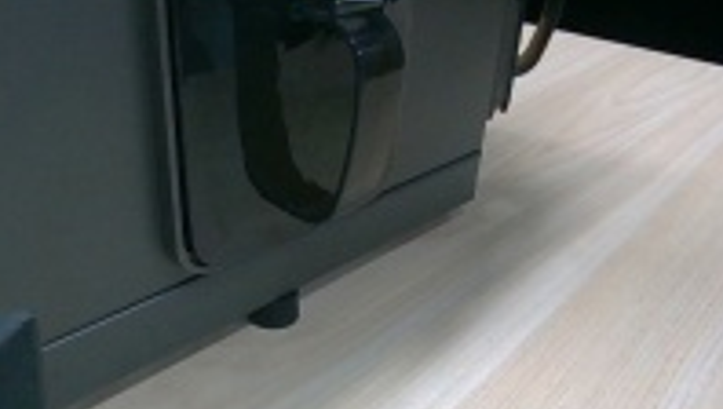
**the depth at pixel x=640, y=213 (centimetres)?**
It's roughly 30.5 centimetres from the lens.

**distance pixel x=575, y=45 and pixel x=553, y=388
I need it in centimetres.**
That's roughly 35.5 centimetres.

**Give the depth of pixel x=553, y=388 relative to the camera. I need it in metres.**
Close to 0.207 metres.

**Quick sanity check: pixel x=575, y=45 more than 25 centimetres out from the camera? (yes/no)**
Yes

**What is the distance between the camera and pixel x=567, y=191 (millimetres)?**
Its depth is about 315 millimetres.

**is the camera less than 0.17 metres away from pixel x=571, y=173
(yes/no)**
No

